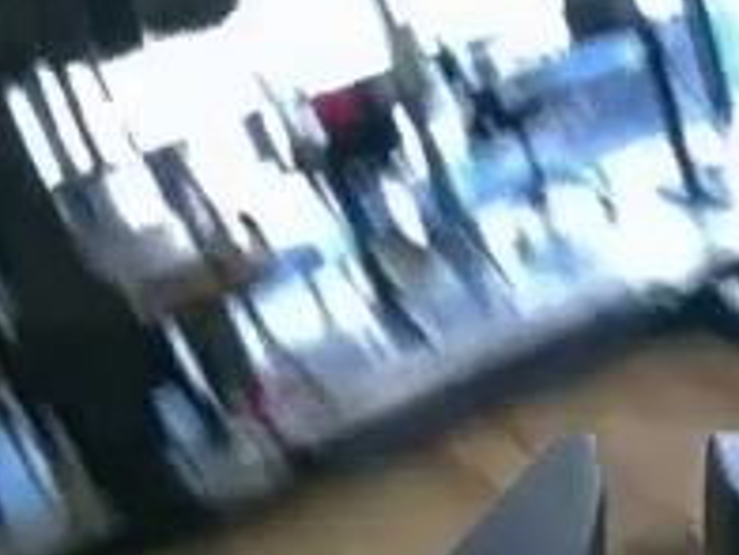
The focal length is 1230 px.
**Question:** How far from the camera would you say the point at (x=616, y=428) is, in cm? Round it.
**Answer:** 70cm

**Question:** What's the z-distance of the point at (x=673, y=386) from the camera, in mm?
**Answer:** 729mm

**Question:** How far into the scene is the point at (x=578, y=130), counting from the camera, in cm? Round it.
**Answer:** 460cm

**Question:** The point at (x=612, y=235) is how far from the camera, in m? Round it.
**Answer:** 4.44m

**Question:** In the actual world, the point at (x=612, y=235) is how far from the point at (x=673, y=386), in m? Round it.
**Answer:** 3.79m

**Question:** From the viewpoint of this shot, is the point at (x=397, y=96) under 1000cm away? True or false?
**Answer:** true

